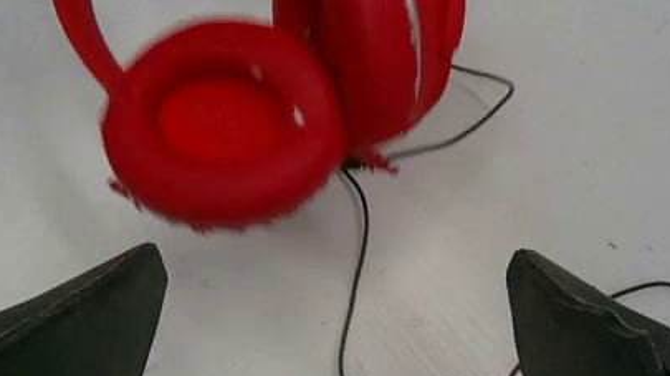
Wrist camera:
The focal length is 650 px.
<question>how far from the headphones at (265, 85) are the gripper tips right now
Give it in centimetres. Leave out the unit.</question>
<answer>10.6</answer>
